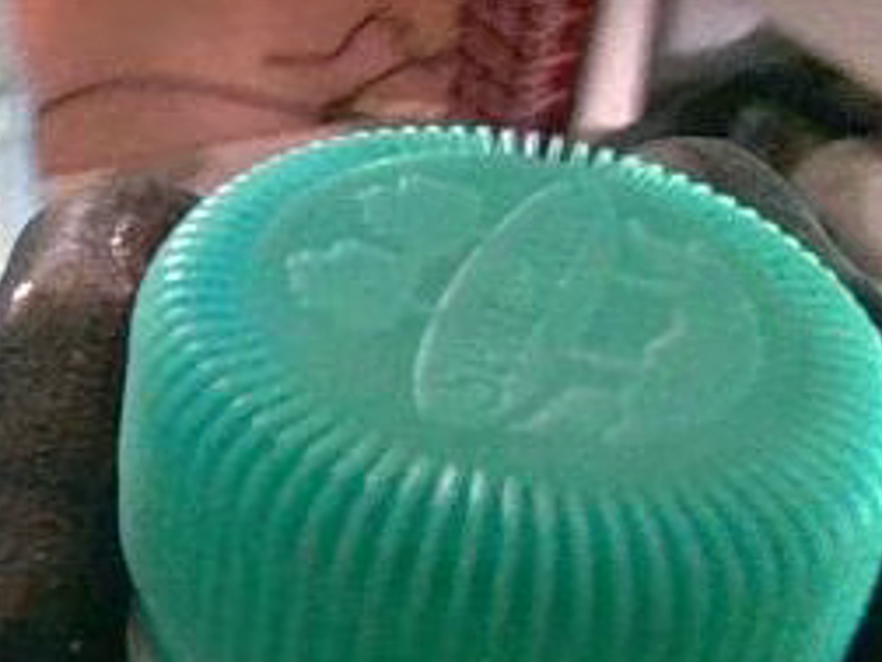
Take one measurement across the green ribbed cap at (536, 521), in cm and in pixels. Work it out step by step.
Real span ≈ 3.2 cm
Edges: (124, 439), (869, 588)
Apparent span = √((869 - 124)² + (588 - 439)²) = 760 px
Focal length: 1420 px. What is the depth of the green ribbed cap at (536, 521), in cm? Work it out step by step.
Depth = focal length × real span / apparent span = 1420 × 3.2 / 760 = 6.0 cm
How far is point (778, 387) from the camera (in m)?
0.060
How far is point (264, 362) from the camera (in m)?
0.060
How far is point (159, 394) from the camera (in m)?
0.060
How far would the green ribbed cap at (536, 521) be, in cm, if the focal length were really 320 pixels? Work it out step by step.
Depth = focal length × real span / apparent span = 320 × 3.2 / 760 = 1.3 cm
